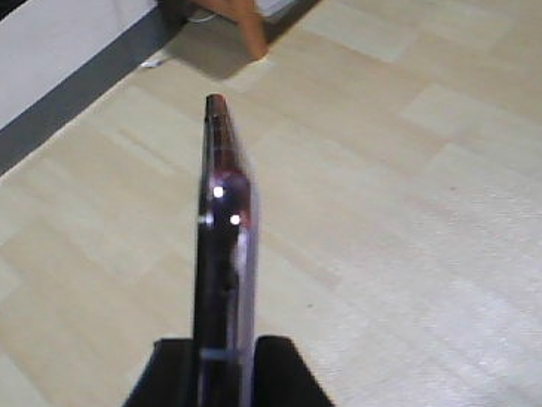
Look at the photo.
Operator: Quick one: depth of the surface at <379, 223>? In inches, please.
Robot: about 55.4in
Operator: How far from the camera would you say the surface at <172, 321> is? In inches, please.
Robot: about 53.7in
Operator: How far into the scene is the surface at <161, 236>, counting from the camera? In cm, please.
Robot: about 150.0cm
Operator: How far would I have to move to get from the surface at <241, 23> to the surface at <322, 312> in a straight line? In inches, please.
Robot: about 29.7in
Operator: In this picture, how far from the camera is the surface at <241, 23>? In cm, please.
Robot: about 171.9cm
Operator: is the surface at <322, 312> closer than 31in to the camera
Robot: no
